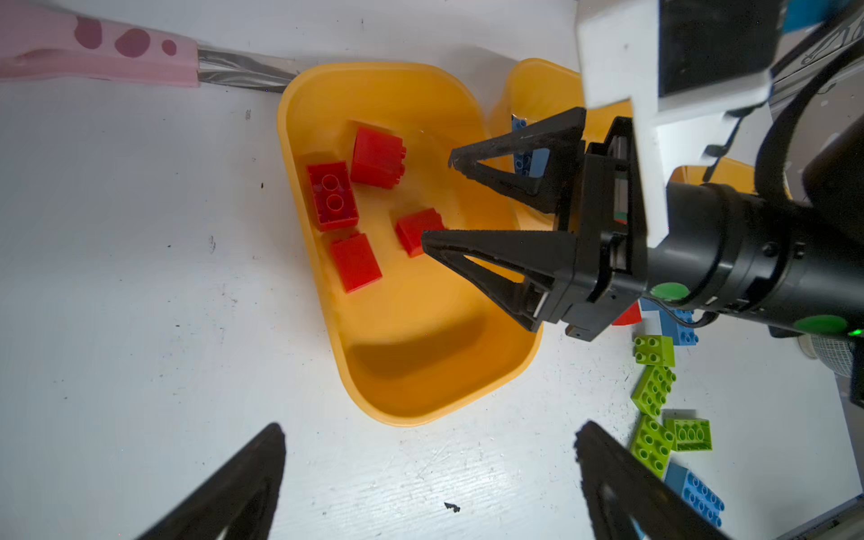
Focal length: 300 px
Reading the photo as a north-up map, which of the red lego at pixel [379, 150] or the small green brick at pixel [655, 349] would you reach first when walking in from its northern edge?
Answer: the red lego
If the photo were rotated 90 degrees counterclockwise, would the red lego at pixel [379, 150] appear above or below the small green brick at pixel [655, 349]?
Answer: below
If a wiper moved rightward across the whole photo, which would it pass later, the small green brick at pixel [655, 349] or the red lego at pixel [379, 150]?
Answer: the small green brick
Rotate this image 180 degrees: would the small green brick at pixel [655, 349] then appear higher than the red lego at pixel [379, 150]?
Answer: yes
